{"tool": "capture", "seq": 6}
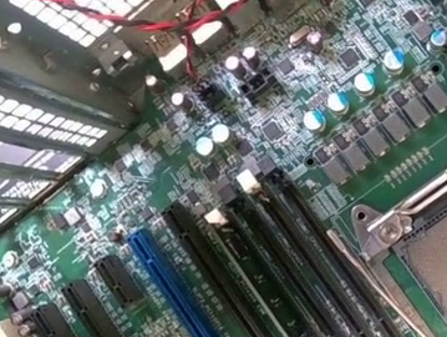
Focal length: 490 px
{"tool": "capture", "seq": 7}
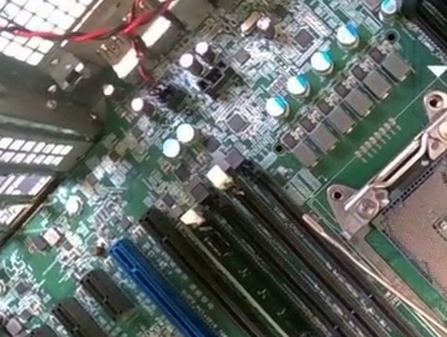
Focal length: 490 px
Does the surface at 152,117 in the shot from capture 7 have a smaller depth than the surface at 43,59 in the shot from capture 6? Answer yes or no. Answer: No.
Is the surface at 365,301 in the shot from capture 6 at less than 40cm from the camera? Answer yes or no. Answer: Yes.
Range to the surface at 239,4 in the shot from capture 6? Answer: Approximately 20.5cm.
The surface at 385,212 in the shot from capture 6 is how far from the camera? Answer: Approximately 20.3cm.
